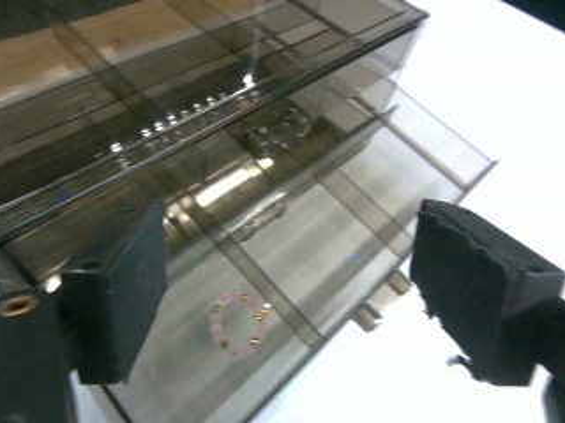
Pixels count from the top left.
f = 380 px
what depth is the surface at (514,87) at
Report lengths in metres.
The camera is 0.377 metres from the surface at (514,87).
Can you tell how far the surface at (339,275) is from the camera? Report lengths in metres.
Estimated at 0.230 metres.
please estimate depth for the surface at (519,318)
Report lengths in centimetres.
I'd estimate 7.5 centimetres.
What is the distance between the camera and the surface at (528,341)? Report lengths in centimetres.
The depth is 7.6 centimetres.
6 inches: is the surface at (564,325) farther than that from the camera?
Nope
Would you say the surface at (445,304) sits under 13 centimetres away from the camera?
Yep
